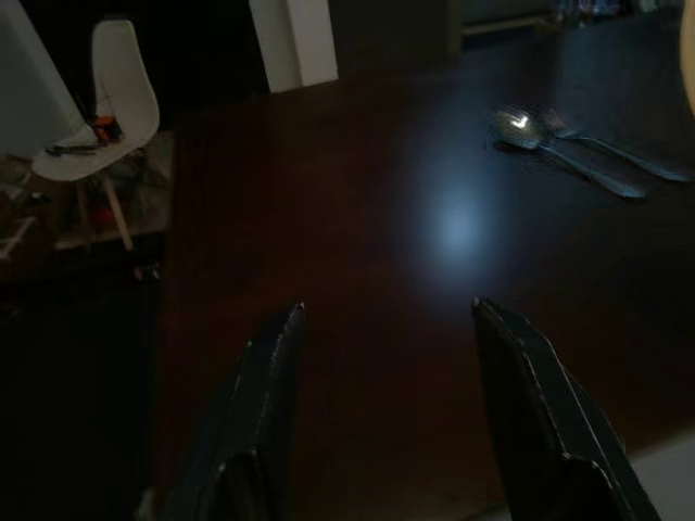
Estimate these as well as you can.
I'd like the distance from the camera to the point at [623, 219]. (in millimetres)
It's about 343mm away.
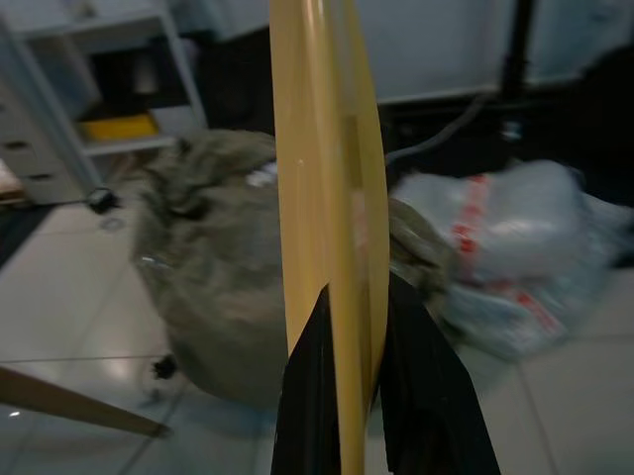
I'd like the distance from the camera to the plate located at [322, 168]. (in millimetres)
It's about 66mm away.
